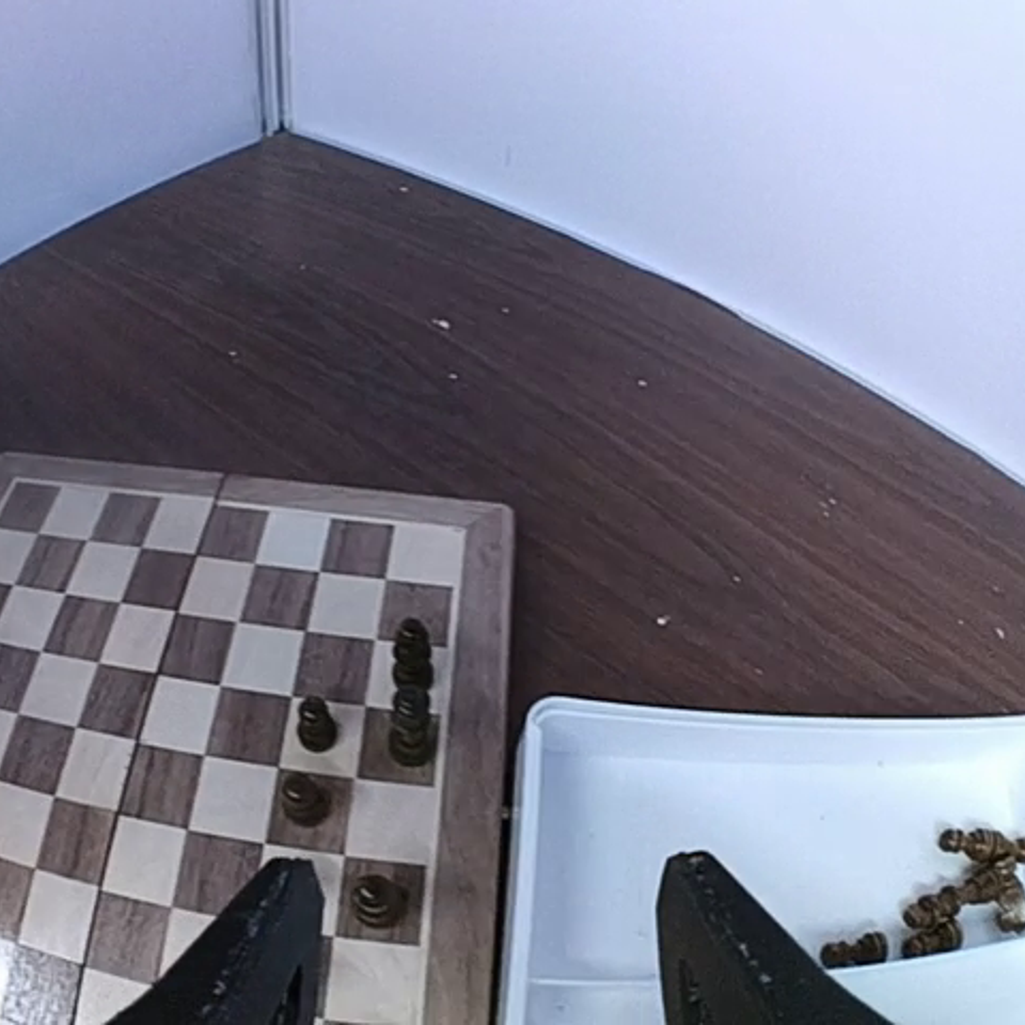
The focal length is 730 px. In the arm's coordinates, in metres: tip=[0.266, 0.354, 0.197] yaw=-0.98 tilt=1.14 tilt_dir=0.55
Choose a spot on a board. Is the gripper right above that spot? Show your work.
Board: at (122, 628)
Spot straight below the gripper: (454, 979)
Offset right in the image ≈ -0.146 m
Offset up in the image ≈ 0.131 m
Image right, in the arm's axes = (cos(yaw), sin(yaw)) = (cos(-0.98), sin(-0.98)) = (0.557, -0.830)
Image up, in the arm's axes = (-sin(yaw), cos(yaw)) = (0.830, 0.557)
Move = offset right × image right + offset up × image up = -0.146 × (0.557, -0.830) + 0.131 × (0.830, 0.557) = (0.027, 0.194) m
Goal = tip + move = (0.266, 0.354) + (0.027, 0.194) = (0.293, 0.548) m
Length of the move = √(0.027² + 0.194²) = 0.196 m
Lined up (within 0.02 m)? 0.196 ≥ 0.02, so no
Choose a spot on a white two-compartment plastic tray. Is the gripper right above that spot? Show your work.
White two-compartment plastic tray: at (825, 812)
Spot straight below the gripper: (454, 979)
Offset right in the image ≈ 0.166 m
Offset up in the image ≈ 0.063 m
Image right, in the arm's axes = (cos(yaw), sin(yaw)) = (cos(-0.98), sin(-0.98)) = (0.557, -0.830)
Image up, in the arm's axes = (-sin(yaw), cos(yaw)) = (0.830, 0.557)
Move = offset right × image right + offset up × image up = 0.166 × (0.557, -0.830) + 0.063 × (0.830, 0.557) = (0.145, -0.103) m
Goal = tip + move = (0.266, 0.354) + (0.145, -0.103) = (0.411, 0.251) m
Length of the move = √(0.145² + (-0.103)²) = 0.178 m
Lined up (within 0.02 m)? 0.178 ≥ 0.02, so no
